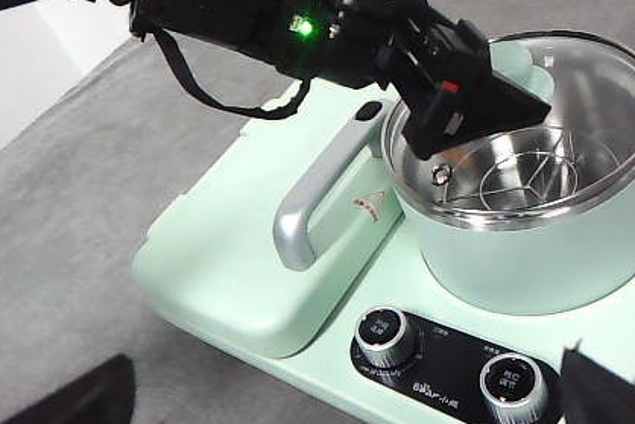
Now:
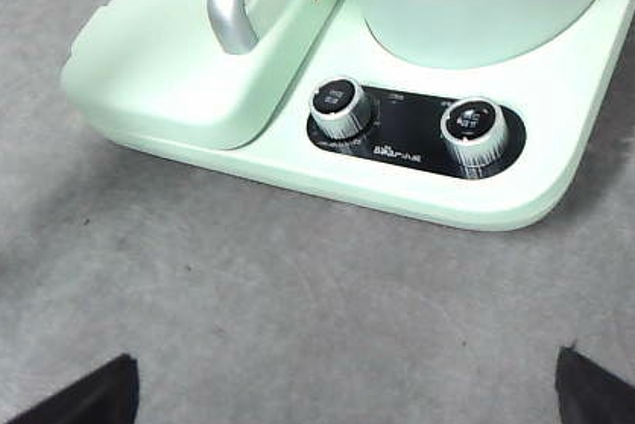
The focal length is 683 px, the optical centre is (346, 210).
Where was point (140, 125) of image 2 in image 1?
[196, 319]
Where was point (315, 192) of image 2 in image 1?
[352, 412]
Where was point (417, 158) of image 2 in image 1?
[454, 404]
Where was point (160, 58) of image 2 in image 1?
[224, 259]
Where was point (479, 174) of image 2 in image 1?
out of view
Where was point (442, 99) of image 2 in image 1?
[486, 343]
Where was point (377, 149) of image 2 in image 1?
[416, 386]
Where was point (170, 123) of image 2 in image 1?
[224, 325]
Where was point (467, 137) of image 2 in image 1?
[504, 398]
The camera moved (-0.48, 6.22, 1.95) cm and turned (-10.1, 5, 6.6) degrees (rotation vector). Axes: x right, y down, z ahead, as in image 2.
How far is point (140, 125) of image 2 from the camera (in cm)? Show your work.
Match in image 1: (196, 319)
Lens distortion: small
With the camera's turn undone = (196, 319) rotated by (10.1, -5, -6.6) degrees = (142, 219)
Parallax in y = 219 - 125 = 94 px
Pixels from centre = 219 - 210 = 9 px
Depth = (focal length · move down - pixels from centre · move ahead) / parallax = (683 · 6.22 - 9 · 1.95) / 94 = (4248.26 - 17.55) / 94 = 4230.71 / 94 = 45.0 cm
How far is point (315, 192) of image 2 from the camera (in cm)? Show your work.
Match in image 1: (352, 412)
Lens distortion: small
With the camera's turn undone = (352, 412) rotated by (10.1, -5, -6.6) degrees = (309, 288)
Parallax in y = 288 - 192 = 96 px
Pixels from centre = 288 - 210 = 78 px
Depth = (focal length · move down - pixels from centre · move ahead) / parallax = (683 · 6.22 - 78 · 1.95) / 96 = (4248.26 - 152.1) / 96 = 4096.16 / 96 = 42.7 cm
